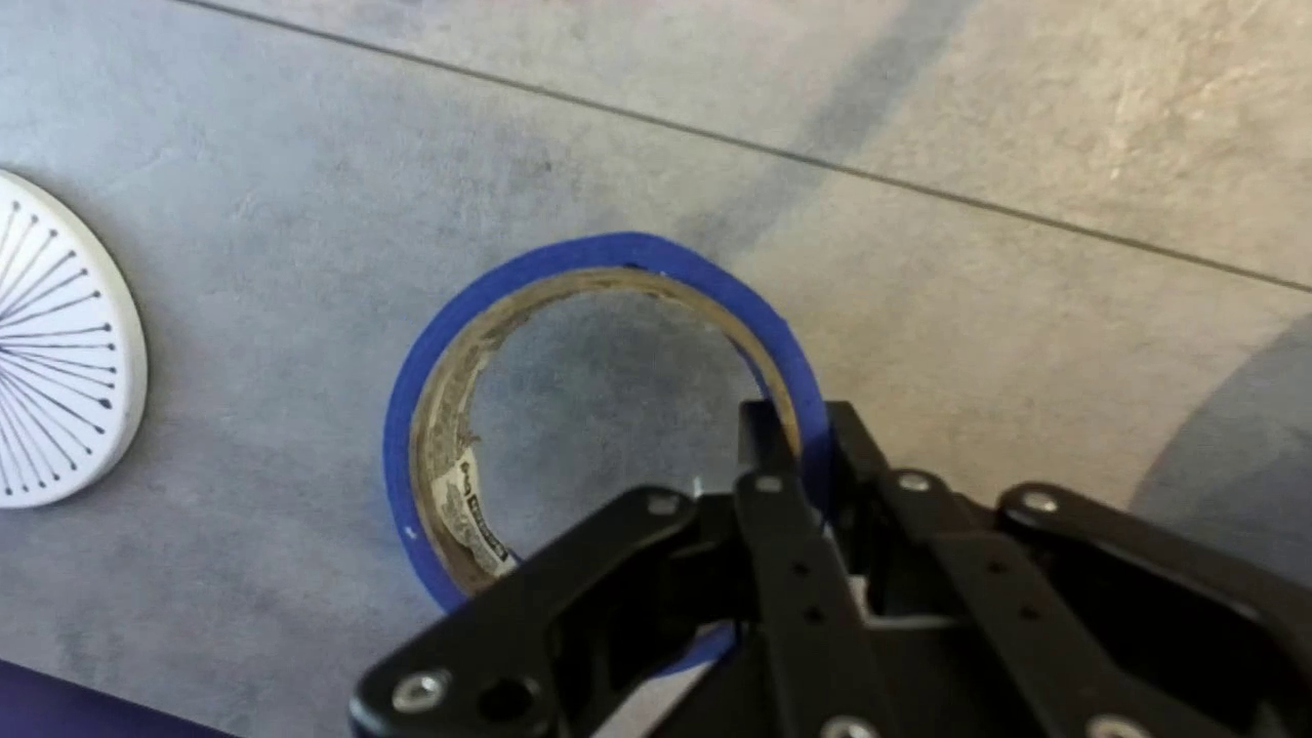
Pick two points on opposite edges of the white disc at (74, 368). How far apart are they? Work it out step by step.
Actual size ~ 8.6 cm
Endpoints: (74, 213), (74, 493)
Size in pixels = 493 - 213 = 280 px
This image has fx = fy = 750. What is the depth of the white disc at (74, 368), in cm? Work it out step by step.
Distance from the camera = focal length * actual size / size in pixels = 750 * 8.6 / 280 = 23.0 cm
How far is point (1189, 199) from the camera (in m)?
0.178
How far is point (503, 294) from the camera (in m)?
0.155
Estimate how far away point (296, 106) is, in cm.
20.3
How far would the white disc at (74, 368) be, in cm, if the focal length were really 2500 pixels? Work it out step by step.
Distance from the camera = focal length * actual size / size in pixels = 2500 * 8.6 / 280 = 76.8 cm
